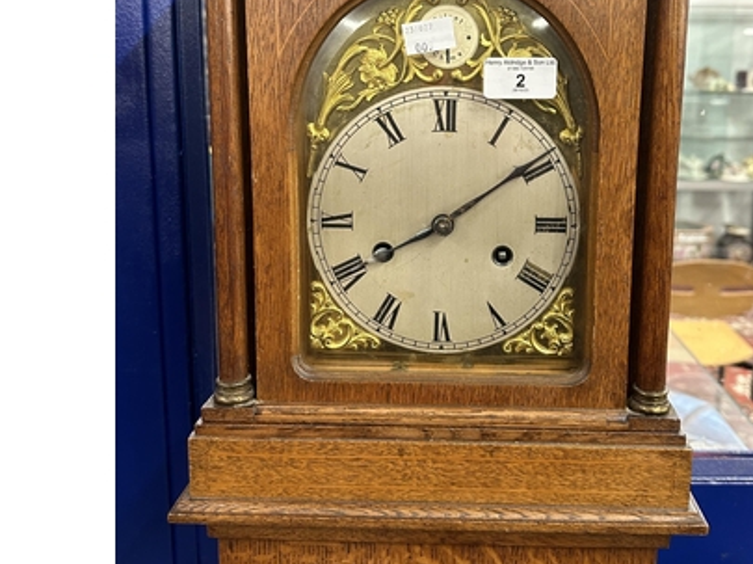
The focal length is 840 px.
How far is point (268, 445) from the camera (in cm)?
60.8
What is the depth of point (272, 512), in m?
0.604
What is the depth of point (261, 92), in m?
0.590
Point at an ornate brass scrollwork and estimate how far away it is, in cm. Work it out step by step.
Position in the image: (400, 67)
Edges: (324, 73), (551, 54)
Size in pixels = √((551 − 324)² + (73 − 54)²) = 228 px
Actual size ≈ 16.4 cm
Distance = focal length × actual size / size in pixels = 840 × 16.4 / 228 = 60.4 cm
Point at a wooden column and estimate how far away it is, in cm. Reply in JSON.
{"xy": [660, 162], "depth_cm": 58.6}
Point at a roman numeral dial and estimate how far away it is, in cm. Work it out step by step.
Position in the image: (443, 220)
Edges: (307, 207), (579, 235)
Size in pixels = √((579 − 307)² + (235 − 207)²) = 273 px
Actual size ≈ 19.9 cm
Distance = focal length × actual size / size in pixels = 840 × 19.9 / 273 = 61.2 cm
